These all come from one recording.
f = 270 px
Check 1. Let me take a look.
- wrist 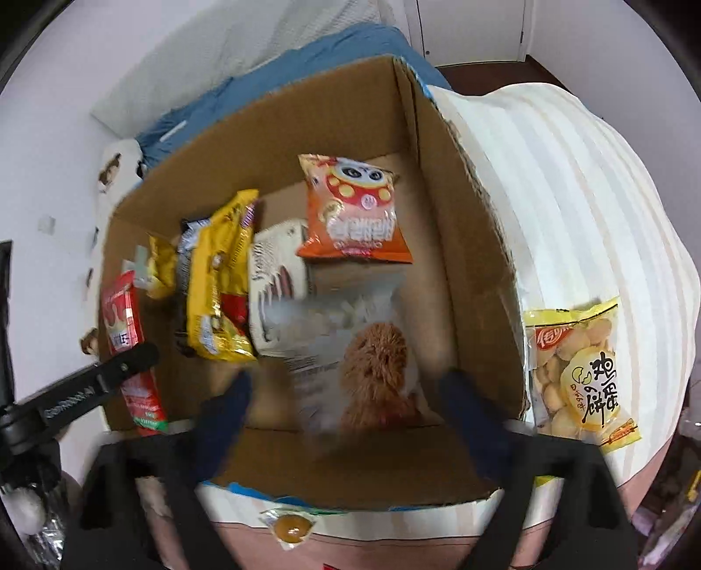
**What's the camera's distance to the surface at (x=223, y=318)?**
approx. 251mm

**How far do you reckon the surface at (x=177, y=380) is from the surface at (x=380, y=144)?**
approx. 363mm

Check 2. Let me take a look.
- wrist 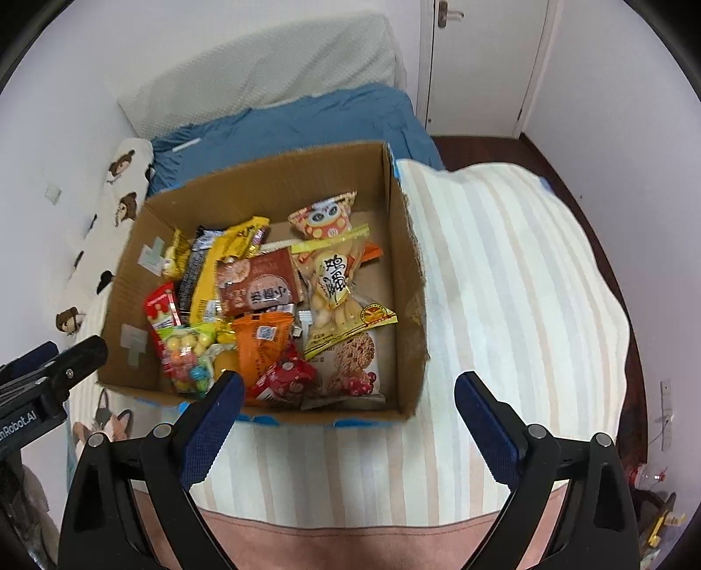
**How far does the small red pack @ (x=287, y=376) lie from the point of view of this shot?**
approx. 235mm

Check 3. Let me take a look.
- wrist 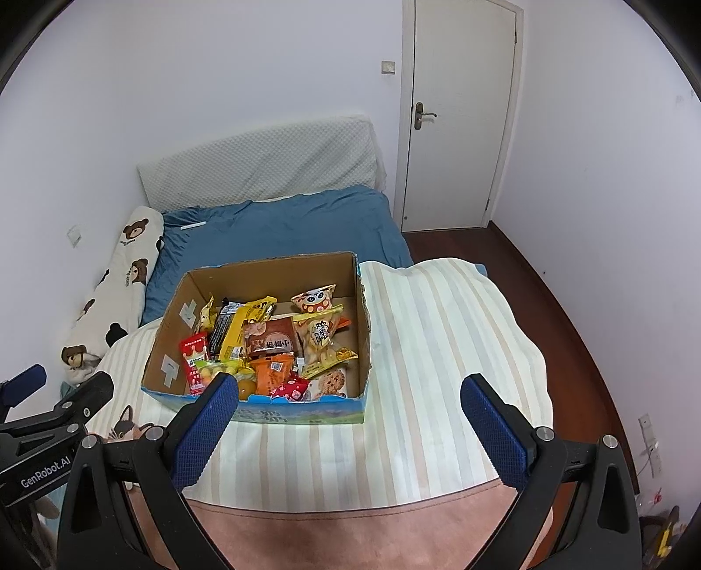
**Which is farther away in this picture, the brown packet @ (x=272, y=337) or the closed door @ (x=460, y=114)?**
the closed door

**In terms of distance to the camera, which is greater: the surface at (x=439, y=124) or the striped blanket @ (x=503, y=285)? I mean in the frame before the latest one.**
the surface at (x=439, y=124)

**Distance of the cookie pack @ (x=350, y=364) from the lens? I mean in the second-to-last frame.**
approx. 269mm

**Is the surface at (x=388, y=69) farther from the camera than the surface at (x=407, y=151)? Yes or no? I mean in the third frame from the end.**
no

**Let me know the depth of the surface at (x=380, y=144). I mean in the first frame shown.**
approx. 234mm

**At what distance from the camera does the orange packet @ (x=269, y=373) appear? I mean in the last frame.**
approx. 413mm

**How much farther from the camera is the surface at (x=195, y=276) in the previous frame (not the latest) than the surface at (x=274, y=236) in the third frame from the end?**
64mm

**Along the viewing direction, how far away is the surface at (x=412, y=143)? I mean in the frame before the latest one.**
approx. 1182mm

